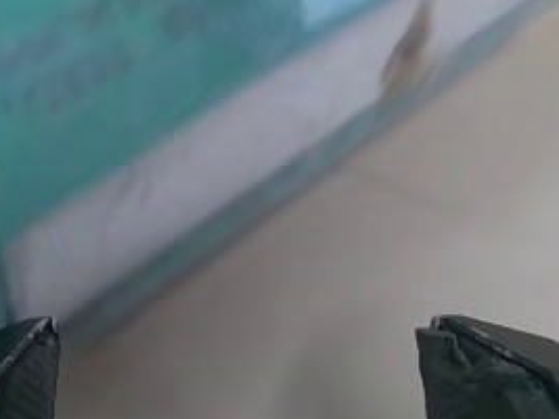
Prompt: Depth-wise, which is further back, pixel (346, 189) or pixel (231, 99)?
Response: pixel (346, 189)

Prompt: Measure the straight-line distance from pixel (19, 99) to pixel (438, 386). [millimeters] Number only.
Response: 63

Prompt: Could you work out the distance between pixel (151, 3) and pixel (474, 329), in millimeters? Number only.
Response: 67

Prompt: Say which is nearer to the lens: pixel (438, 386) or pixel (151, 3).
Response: pixel (438, 386)

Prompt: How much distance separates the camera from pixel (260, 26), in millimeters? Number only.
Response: 123

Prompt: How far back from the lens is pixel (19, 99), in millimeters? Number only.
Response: 106

